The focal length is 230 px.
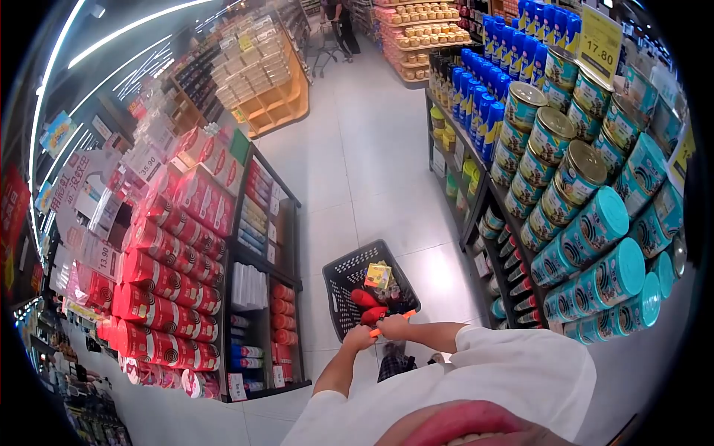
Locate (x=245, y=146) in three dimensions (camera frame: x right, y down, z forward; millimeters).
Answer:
(-695, -418, 1372)

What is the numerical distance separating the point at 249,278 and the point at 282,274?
390 millimetres

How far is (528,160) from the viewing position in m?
0.52

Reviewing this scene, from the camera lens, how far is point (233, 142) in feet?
4.14

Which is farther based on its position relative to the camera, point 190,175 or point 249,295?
point 249,295

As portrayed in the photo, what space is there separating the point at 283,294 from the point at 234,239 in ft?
1.80

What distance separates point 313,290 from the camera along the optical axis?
1.64 meters

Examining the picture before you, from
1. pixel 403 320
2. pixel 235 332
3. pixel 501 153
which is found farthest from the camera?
pixel 235 332

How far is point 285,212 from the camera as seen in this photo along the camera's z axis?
1827 mm

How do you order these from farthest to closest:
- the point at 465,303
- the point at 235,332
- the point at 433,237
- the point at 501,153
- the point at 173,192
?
1. the point at 433,237
2. the point at 465,303
3. the point at 235,332
4. the point at 173,192
5. the point at 501,153

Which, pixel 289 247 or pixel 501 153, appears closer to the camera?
pixel 501 153

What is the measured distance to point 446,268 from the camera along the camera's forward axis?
148.0 centimetres

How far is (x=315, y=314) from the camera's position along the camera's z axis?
1566 millimetres

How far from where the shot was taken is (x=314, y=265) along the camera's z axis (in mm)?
1709

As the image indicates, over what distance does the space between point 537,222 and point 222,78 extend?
329.8 centimetres

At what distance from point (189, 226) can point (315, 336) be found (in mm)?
1184

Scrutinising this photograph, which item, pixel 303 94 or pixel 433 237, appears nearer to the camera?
pixel 433 237

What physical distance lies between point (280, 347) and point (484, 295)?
132.0 centimetres

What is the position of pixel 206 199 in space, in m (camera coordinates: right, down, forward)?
(-0.708, -0.050, 0.973)

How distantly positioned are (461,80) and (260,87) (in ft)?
8.00

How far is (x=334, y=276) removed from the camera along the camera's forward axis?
1268mm

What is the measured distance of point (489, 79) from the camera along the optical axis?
771mm

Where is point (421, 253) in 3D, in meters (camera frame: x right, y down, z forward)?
(0.512, 0.312, 1.598)
